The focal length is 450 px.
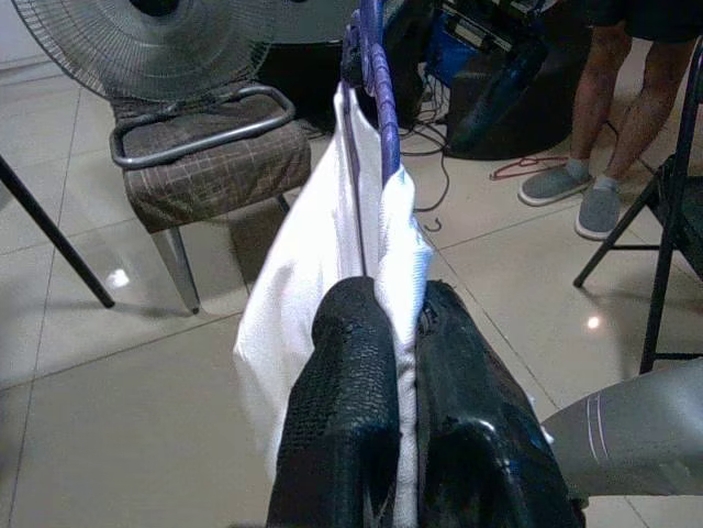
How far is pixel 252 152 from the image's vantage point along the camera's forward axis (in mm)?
981

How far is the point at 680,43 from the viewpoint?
1.04m

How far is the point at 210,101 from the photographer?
1124mm

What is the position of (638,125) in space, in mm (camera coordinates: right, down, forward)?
(780, -388, 1199)

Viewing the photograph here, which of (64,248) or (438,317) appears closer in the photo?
(438,317)

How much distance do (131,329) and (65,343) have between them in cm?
16.0

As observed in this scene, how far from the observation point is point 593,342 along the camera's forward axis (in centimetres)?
106.9

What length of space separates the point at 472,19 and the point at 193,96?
33.80 inches

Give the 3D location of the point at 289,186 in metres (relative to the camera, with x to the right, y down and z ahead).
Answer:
(-0.154, -0.195, 1.067)

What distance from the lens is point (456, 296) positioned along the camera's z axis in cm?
8.0

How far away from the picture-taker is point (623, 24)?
1097 millimetres

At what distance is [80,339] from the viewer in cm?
112.8

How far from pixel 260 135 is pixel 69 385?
73.4 cm

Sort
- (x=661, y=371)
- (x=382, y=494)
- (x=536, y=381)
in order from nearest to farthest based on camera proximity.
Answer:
1. (x=382, y=494)
2. (x=661, y=371)
3. (x=536, y=381)

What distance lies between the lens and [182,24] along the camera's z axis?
2.793 feet

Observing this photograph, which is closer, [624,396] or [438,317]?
[438,317]

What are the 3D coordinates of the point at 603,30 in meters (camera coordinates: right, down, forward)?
(0.644, -0.612, 1.127)

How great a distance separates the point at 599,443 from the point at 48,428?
3.519ft

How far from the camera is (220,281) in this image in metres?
1.25

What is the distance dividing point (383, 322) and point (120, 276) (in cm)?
137.6

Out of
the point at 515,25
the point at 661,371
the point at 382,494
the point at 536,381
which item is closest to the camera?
the point at 382,494

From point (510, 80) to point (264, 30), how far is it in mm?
847

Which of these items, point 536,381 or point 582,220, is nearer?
point 536,381
